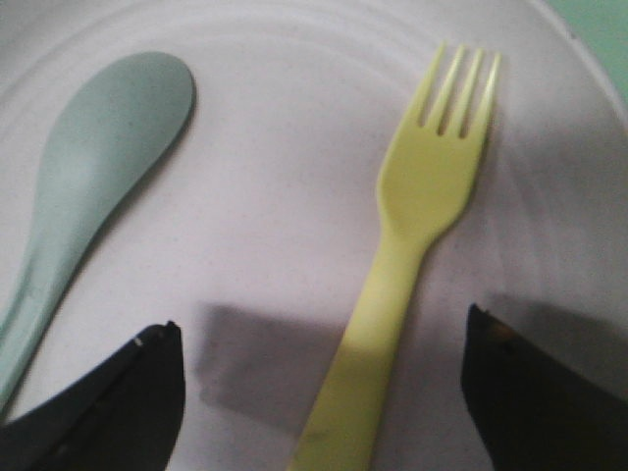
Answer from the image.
Question: Does the spot at pixel x=26, y=194 or the spot at pixel x=448, y=19 sit farther from the camera? Use a full sentence.
Answer: Seen from the camera, of the spot at pixel x=26, y=194 and the spot at pixel x=448, y=19 the further one is the spot at pixel x=26, y=194.

Question: The spot at pixel x=562, y=83 or the spot at pixel x=361, y=66, which one's closer? Use a full sentence.
Answer: The nearer to the camera, of the spot at pixel x=361, y=66 and the spot at pixel x=562, y=83, is the spot at pixel x=562, y=83.

Question: What's the z-distance of the spot at pixel x=444, y=236 from the camera? Use a full sentence.
Answer: The camera is separated from the spot at pixel x=444, y=236 by 14.0 centimeters.

